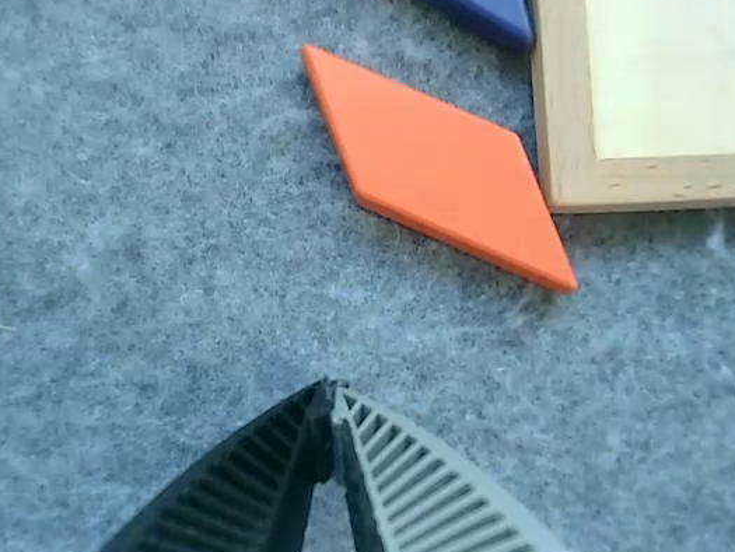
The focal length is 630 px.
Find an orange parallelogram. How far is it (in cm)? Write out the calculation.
Location: (438, 168)
Opposite edges: (412, 228), (463, 111)
Apparent span = √((463 - 412)² + (228 - 111)²) = 128 px
Physical span ≈ 2.7 cm
Distance from the camera = focal length × physical span / apparent span = 630 × 2.7 / 128 = 13.3 cm
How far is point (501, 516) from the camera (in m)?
0.083
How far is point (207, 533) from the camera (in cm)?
8.4
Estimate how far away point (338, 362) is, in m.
0.132
